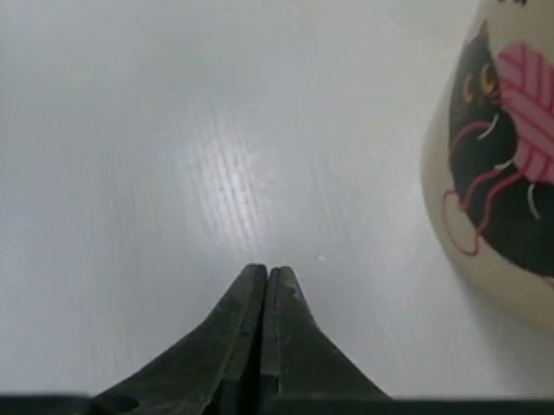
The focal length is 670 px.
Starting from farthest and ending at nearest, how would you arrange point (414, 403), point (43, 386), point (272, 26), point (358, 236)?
point (272, 26), point (358, 236), point (43, 386), point (414, 403)

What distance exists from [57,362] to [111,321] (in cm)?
3.5

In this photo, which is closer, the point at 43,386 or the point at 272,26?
the point at 43,386

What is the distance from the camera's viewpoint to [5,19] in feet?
1.505

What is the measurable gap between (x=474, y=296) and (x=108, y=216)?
8.45 inches

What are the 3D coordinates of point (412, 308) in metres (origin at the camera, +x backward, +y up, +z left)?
(-0.371, -0.056, -0.075)

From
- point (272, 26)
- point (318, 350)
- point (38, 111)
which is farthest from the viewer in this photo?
point (272, 26)

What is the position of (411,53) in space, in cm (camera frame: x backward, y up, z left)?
(-44.8, 10.4, -9.0)

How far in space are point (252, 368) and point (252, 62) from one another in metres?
0.371

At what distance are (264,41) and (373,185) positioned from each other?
0.421ft

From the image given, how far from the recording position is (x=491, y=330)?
36.5 cm

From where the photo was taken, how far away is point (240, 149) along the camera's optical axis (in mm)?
415

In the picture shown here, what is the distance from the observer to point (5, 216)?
39.4 cm

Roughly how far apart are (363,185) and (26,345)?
0.688ft

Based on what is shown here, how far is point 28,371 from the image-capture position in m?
0.355

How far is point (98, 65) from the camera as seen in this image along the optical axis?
442mm

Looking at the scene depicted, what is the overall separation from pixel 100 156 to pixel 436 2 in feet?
0.835

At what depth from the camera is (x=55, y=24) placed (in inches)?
18.01

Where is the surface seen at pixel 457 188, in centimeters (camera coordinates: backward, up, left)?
(-35.0, 1.0, -9.5)

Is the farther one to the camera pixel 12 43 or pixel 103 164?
pixel 12 43

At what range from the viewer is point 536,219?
296mm

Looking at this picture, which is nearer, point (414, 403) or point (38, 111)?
point (414, 403)

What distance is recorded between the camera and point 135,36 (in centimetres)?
45.4
